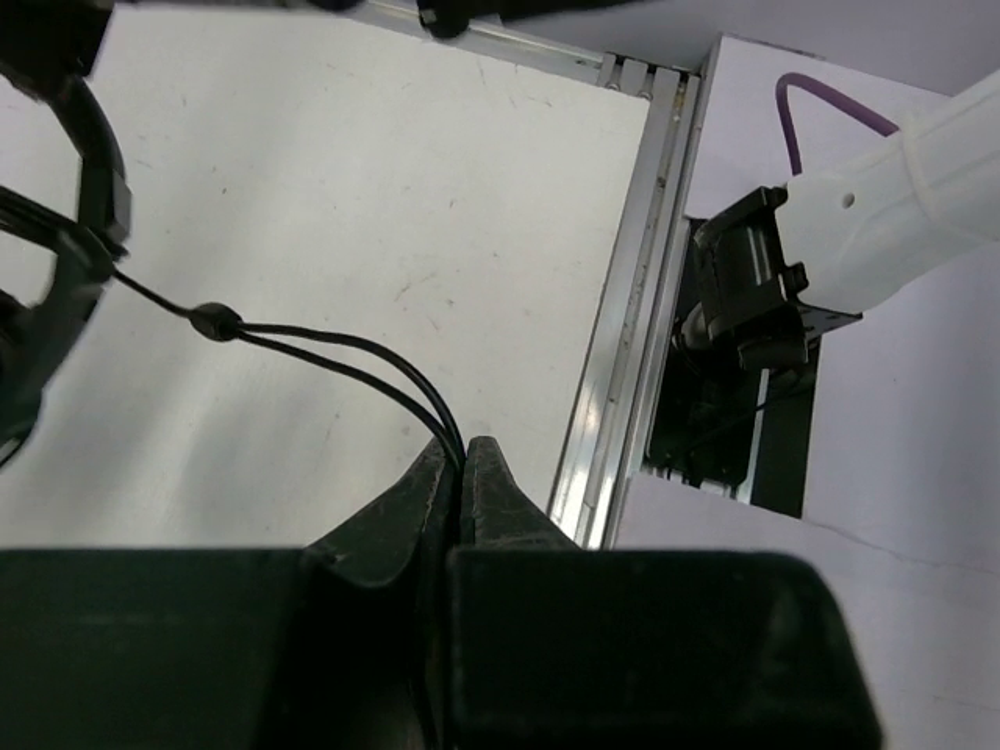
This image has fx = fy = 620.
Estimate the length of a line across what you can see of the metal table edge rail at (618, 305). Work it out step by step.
Physical span ~ 4.1 cm
Opposite edges: (600, 301), (651, 314)
Span in pixels = sqrt((651 - 600)**2 + (314 - 301)**2) = 53 px
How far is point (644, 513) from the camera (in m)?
0.408
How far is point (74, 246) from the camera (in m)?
0.214
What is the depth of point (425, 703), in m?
0.069
